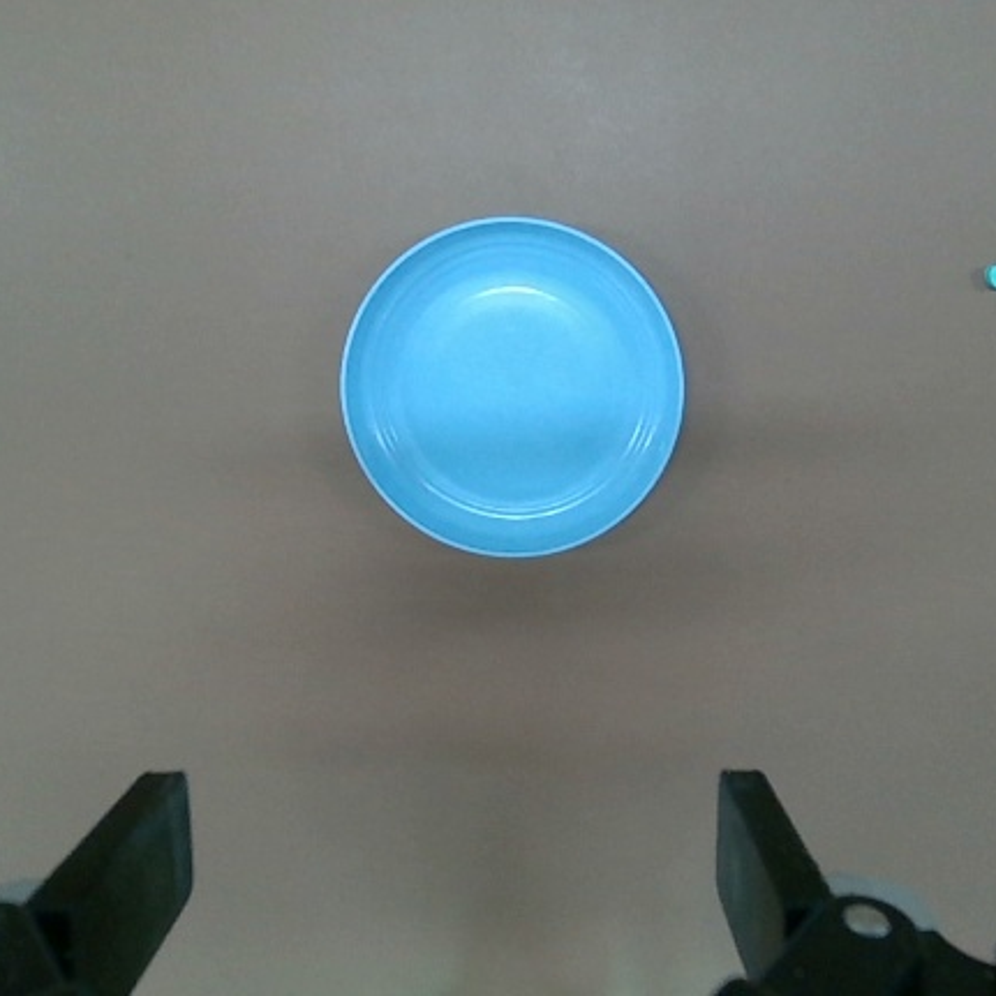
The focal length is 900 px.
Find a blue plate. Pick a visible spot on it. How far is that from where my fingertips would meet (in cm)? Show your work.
Where the fingertips would meet: pixel (457, 790), depth ≈ 16.4 cm
Blue plate: pixel (514, 382), depth ≈ 53.3 cm
Ahead = object depth - fingertip depth = 53.3 - 16.4 = 36.9 cm
Right of the fingertips ≈ 1.1 cm
Down from the fingertips ≈ -10.3 cm
Total distance = √(ahead² + right² + down²) = √(36.9² + 1.1² + (-10.3)²) = 38.3 cm
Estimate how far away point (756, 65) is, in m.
0.490
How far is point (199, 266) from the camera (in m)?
0.535
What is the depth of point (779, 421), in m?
0.534
